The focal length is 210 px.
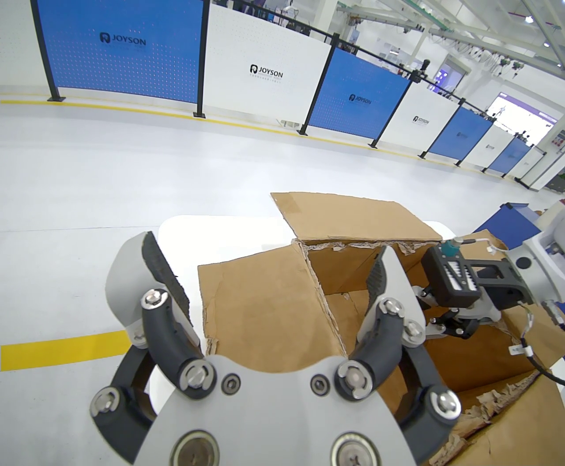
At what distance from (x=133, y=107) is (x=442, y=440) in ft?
9.955

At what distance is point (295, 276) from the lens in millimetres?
231

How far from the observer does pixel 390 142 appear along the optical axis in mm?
3847

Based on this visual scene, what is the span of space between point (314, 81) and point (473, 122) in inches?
155.24

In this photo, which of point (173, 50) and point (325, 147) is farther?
point (325, 147)

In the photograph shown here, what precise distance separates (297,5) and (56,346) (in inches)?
236.95

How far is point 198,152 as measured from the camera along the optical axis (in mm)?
1928

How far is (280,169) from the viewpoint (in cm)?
214.0

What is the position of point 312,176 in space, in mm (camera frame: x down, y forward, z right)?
(-663, 2255, 405)

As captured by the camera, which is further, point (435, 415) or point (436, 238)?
point (436, 238)

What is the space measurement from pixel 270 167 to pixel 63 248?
168.3 centimetres

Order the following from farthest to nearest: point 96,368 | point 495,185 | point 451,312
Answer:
point 495,185 > point 96,368 > point 451,312

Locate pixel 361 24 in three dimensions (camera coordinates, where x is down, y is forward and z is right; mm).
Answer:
(-4917, 4482, 1999)

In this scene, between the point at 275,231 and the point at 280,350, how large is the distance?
0.330m

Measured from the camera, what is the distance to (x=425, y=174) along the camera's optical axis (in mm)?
3594

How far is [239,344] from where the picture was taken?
0.635 feet

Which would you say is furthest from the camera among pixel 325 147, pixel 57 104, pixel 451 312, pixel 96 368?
pixel 325 147

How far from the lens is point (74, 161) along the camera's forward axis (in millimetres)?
1389

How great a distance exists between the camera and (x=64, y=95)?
6.273 feet

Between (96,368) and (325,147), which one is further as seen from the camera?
(325,147)

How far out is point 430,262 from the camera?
24.2 centimetres

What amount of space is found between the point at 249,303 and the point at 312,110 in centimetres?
333.8

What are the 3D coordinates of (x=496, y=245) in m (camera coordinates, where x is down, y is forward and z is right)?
(0.013, 0.370, 0.418)
